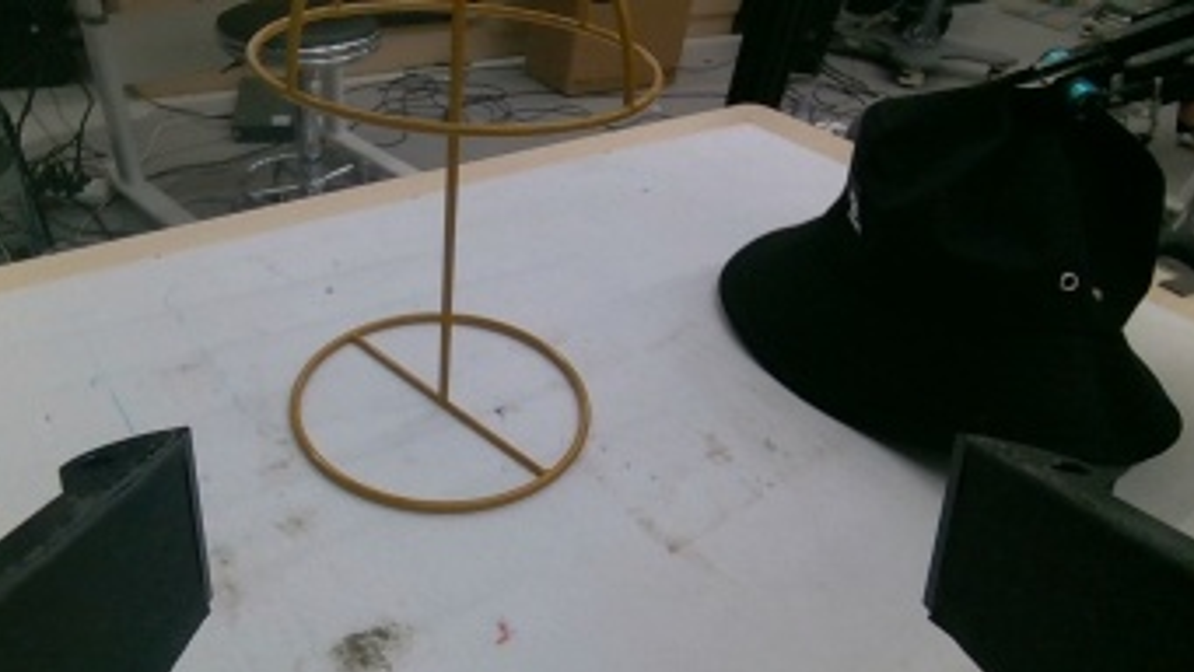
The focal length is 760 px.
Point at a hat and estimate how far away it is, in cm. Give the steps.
Pixel: (929, 306)
Edges: (950, 92), (950, 439)
Apparent size = 439 - 92 = 347 px
Actual size ≈ 18.9 cm
Distance = focal length * actual size / apparent size = 760 * 18.9 / 347 = 41.4 cm
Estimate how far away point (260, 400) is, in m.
0.409
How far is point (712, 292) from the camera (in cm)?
52.4
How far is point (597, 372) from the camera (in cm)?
44.5
